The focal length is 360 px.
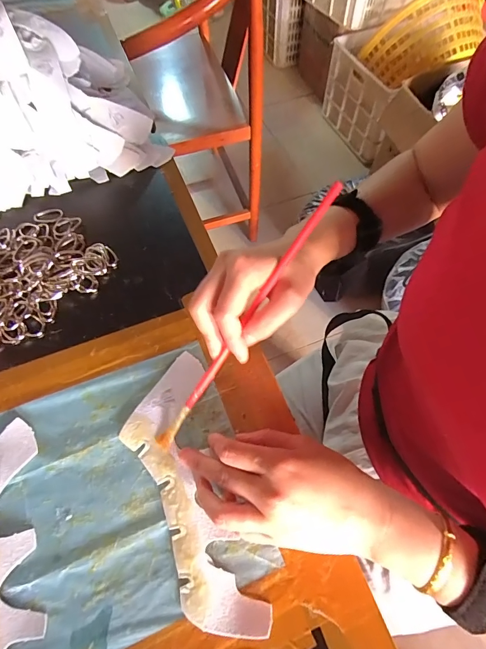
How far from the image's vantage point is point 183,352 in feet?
1.160

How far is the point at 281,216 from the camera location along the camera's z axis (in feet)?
4.756

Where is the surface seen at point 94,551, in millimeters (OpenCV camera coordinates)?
(-115, 176, 281)

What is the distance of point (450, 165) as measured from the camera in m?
0.345

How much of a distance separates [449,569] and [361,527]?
0.198ft

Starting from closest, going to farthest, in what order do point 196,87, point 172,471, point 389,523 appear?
point 389,523, point 172,471, point 196,87

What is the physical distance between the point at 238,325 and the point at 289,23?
80.67 inches

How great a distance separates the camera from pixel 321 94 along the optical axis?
5.832 feet

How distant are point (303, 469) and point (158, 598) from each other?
0.473 feet

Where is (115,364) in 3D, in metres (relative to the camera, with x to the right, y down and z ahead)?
(-0.124, 0.038, 0.350)

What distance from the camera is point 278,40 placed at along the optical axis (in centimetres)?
178.4

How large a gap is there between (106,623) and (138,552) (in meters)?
0.047

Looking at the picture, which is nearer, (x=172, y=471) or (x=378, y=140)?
(x=172, y=471)

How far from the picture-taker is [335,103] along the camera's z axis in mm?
1555

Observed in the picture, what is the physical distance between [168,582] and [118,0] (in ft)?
8.987

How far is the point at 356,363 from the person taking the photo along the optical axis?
47.6cm

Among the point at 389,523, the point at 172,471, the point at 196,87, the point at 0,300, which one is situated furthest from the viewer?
the point at 196,87

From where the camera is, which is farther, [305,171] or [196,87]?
[305,171]

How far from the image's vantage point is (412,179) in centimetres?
36.5

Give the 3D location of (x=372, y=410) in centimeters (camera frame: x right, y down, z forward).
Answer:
(14.9, 9.9, 41.5)

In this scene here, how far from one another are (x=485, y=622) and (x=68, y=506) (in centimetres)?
31.2

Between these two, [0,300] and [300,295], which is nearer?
[300,295]

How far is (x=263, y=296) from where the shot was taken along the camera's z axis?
0.278 m
